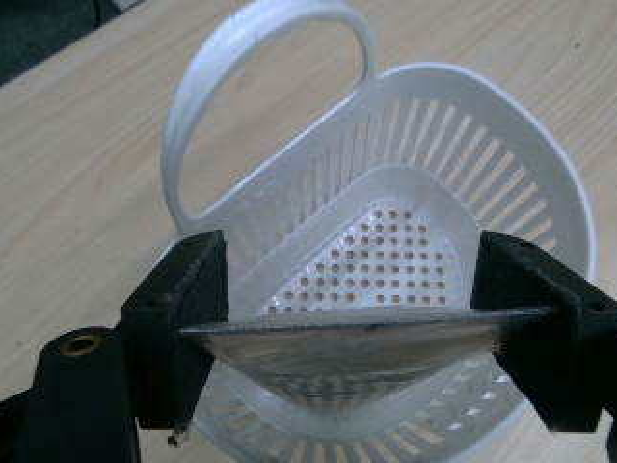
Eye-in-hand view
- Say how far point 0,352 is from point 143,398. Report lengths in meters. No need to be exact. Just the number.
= 0.21
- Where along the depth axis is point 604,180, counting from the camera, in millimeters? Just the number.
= 258
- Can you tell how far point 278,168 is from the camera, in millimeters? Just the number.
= 157
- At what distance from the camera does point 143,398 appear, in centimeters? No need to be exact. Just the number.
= 7
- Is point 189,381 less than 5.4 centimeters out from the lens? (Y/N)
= N
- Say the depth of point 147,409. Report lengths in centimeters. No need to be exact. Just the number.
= 7
